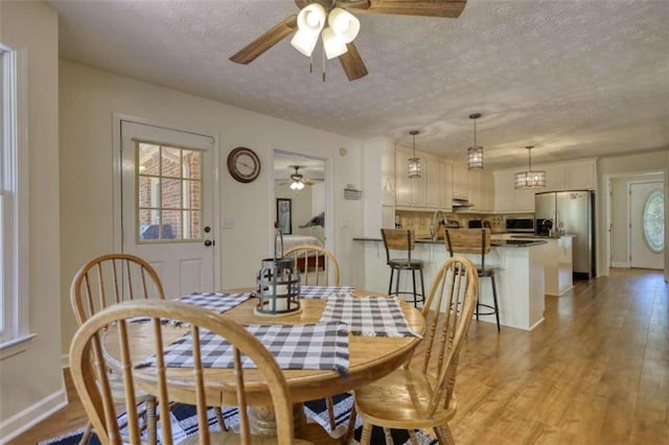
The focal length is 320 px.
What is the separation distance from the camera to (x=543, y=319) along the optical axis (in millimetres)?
3535

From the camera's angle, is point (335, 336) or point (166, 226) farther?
point (166, 226)

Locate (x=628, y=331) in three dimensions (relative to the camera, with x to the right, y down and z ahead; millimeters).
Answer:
(2822, 1048, 3111)

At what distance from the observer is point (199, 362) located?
2.06 feet

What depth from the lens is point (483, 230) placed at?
10.1 feet

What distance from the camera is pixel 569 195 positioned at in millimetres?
5844

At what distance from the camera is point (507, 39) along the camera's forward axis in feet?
6.84

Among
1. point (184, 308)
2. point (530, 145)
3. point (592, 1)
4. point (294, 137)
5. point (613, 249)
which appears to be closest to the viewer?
point (184, 308)

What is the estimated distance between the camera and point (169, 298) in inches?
109

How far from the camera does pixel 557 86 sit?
2.80 metres

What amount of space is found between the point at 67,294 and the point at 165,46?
1913 mm

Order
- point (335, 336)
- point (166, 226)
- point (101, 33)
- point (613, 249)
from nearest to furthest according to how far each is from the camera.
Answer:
point (335, 336)
point (101, 33)
point (166, 226)
point (613, 249)

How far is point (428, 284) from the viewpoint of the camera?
4047mm

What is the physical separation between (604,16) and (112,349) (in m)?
2.84

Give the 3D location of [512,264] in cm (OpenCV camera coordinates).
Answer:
(183, 44, 334)

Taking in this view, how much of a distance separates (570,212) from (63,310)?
7130mm

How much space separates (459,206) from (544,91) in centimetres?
357

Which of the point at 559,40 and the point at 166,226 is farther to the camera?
the point at 166,226

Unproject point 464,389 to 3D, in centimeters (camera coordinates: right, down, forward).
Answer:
(84, 108, 210)

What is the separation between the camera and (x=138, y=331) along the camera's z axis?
1.12m

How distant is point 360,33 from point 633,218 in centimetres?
834

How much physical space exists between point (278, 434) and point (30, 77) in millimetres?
2281

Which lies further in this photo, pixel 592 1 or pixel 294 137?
pixel 294 137
